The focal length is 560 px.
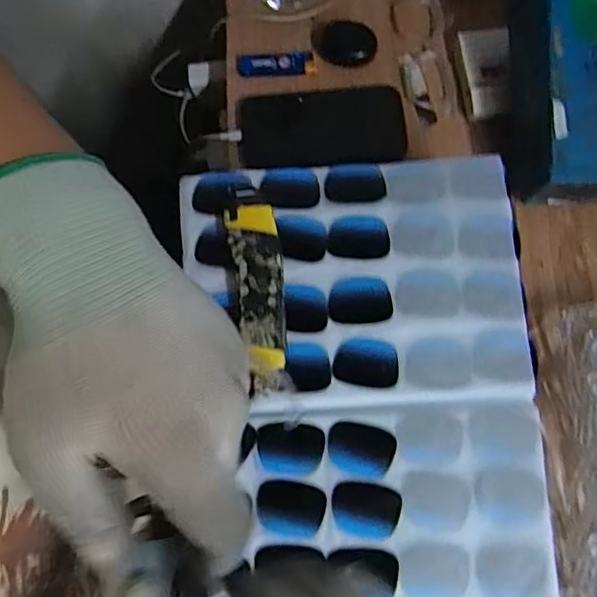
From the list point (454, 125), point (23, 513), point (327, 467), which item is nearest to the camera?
point (23, 513)

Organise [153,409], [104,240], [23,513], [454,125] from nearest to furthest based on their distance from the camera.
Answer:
[153,409] → [104,240] → [23,513] → [454,125]

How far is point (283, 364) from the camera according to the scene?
0.41 m

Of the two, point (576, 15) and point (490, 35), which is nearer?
point (576, 15)

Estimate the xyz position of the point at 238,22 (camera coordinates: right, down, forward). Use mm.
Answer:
(-65, -300, 609)

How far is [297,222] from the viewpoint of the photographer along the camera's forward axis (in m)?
0.45

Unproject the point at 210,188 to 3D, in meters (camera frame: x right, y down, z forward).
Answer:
(-0.071, -0.088, 0.452)

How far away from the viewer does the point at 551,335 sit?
532mm

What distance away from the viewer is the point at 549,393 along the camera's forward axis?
0.53 m

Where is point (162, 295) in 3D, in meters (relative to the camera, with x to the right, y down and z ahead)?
(-0.052, -0.001, 0.215)

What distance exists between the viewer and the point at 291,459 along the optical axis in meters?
0.41

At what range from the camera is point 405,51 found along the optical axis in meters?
0.61

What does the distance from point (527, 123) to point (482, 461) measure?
34.2 cm

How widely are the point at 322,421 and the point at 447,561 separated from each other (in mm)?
129

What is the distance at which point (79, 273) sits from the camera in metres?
0.21

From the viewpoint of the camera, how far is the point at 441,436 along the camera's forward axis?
41.3cm

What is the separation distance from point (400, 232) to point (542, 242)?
0.638 feet

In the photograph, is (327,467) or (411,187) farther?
(411,187)

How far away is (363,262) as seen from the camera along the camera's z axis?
0.44 meters

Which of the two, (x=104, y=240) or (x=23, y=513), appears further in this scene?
(x=23, y=513)

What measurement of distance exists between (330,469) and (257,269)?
0.16m

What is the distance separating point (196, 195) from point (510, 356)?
0.907 feet

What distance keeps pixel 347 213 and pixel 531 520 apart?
0.26 metres
